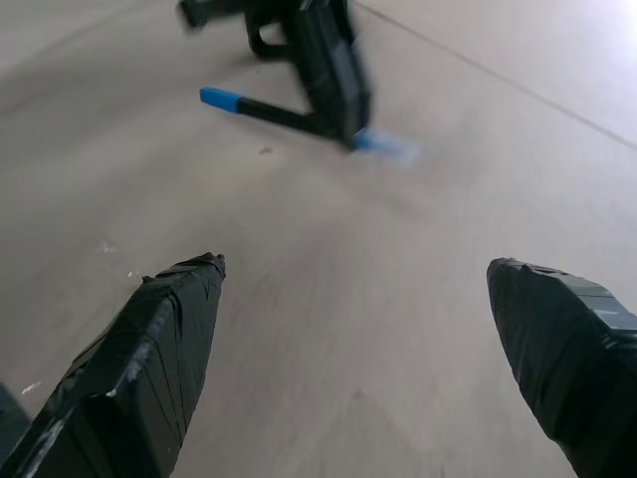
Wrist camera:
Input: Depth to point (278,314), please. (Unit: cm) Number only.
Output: 17.6
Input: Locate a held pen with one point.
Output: (264,110)
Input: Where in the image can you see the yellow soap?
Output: not found
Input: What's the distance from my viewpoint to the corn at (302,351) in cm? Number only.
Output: not in frame
